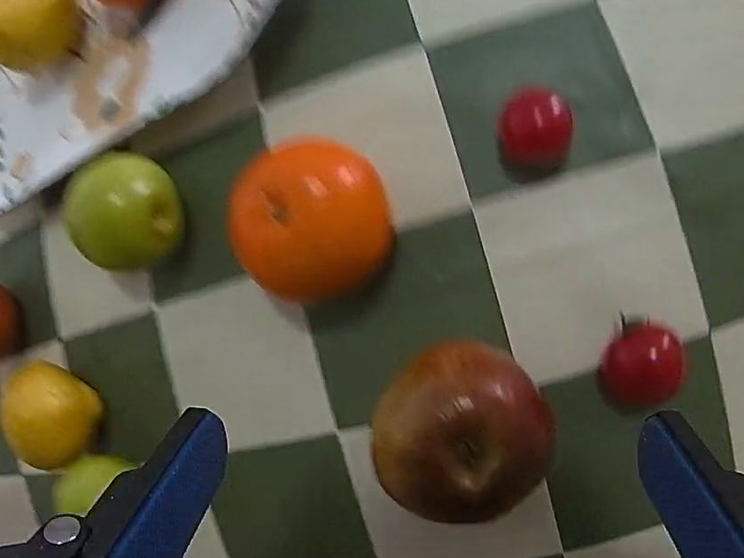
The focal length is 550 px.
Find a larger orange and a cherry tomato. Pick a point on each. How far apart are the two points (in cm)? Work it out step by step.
Larger orange: at (308, 207), depth ≈ 18.5 cm
Cherry tomato: at (643, 363), depth ≈ 18.4 cm
Offset in the image plane ≈ 13.1 cm
Depth offset = 18.5 - 18.4 = 0.1 cm
Straight-line distance = sqrt(offset in the image plane^2 + depth offset^2) = sqrt(13.1^2 + 0.1^2) = 13.1 cm
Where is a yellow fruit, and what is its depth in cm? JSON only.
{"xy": [47, 411], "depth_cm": 21.4}
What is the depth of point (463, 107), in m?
0.223
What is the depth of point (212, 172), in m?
0.245
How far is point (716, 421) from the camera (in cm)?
19.6
